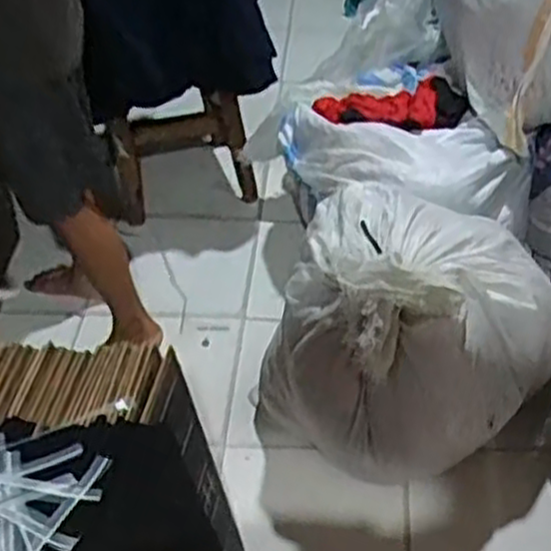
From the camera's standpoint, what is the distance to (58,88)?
167.1 centimetres

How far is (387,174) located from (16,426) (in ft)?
3.53

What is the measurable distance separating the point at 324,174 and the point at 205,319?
1.605ft

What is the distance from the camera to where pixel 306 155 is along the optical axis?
78.01 inches

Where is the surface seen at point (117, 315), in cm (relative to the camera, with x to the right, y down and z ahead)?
(-38.6, 11.5, 199.6)

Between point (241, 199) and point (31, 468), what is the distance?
1.60m

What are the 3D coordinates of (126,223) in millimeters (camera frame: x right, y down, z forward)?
(-435, -138, 2457)

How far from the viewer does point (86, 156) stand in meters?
1.76

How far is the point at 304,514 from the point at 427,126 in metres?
1.02

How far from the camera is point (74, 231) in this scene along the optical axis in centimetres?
180.8

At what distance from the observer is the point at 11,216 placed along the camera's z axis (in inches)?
83.92

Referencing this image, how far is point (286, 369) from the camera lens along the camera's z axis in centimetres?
157.0

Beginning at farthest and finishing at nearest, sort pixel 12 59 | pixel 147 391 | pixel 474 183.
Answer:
pixel 474 183
pixel 12 59
pixel 147 391

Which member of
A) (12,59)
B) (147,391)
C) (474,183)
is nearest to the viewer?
(147,391)

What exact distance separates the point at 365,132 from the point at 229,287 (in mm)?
559

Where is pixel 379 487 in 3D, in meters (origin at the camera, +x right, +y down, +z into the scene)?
(0.219, 0.449, 1.532)

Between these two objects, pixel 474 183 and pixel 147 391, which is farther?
pixel 474 183

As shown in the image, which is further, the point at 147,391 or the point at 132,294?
the point at 132,294

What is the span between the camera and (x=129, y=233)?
246.1 centimetres

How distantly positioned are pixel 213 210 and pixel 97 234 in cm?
65.9

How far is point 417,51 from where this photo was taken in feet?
7.87

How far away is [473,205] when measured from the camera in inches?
69.62
